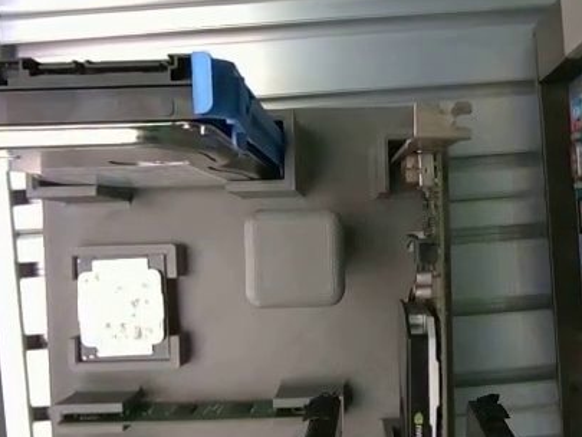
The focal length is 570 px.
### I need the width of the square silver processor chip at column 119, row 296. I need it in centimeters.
About 4.4 cm.

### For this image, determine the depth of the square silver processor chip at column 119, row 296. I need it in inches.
About 11.3 in.

